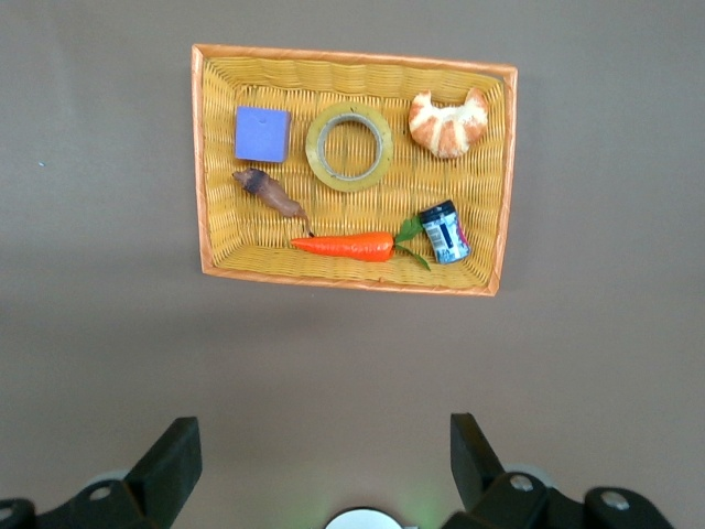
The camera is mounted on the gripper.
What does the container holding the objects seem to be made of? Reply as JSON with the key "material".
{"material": "wicker"}

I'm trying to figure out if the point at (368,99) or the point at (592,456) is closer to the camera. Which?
the point at (368,99)

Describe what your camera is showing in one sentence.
A rectangular woven basket on a plain grey surface holds a blue block, a roll of tape, a croissant, a carrot, a small brown animal figure and a small dark-capped container, with black gripper parts at the bottom of the view.

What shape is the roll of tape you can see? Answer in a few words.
A round ring

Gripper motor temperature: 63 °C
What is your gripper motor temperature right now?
My gripper motor temperature is 63 °C.

